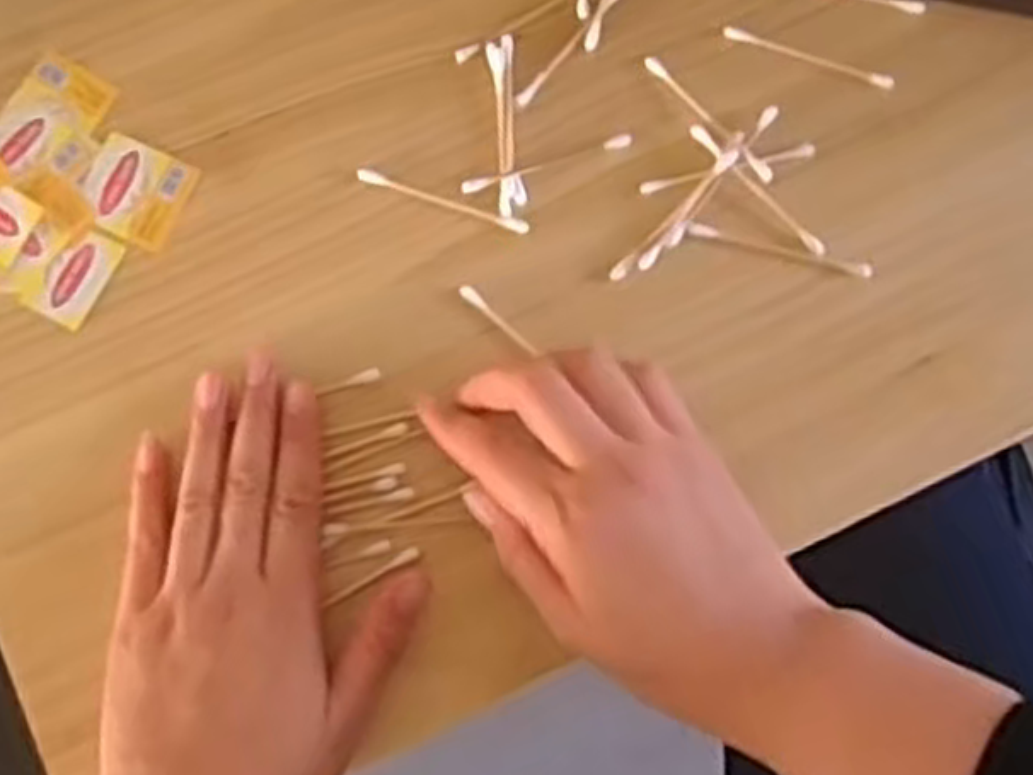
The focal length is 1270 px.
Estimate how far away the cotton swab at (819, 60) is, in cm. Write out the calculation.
Endpoints: (722, 30), (894, 85)
Actual size ~ 7.6 cm
Size in pixels = sqrt((894 - 722)**2 + (85 - 30)**2) = 181 px
Depth = focal length * actual size / size in pixels = 1270 * 7.6 / 181 = 53.3 cm
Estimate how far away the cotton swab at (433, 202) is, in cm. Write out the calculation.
Endpoints: (356, 173), (529, 232)
Actual size ~ 7.4 cm
Size in pixels = sqrt((529 - 356)**2 + (232 - 173)**2) = 183 px
Depth = focal length * actual size / size in pixels = 1270 * 7.4 / 183 = 51.4 cm
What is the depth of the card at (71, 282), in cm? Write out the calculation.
Endpoints: (98, 231), (46, 321)
Actual size ~ 4.2 cm
Size in pixels = sqrt((98 - 46)**2 + (321 - 231)**2) = 104 px
Depth = focal length * actual size / size in pixels = 1270 * 4.2 / 104 = 51.3 cm
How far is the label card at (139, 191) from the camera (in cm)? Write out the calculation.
Endpoints: (89, 162), (181, 212)
Actual size ~ 4.4 cm
Size in pixels = sqrt((181 - 89)**2 + (212 - 162)**2) = 105 px
Depth = focal length * actual size / size in pixels = 1270 * 4.4 / 105 = 53.2 cm
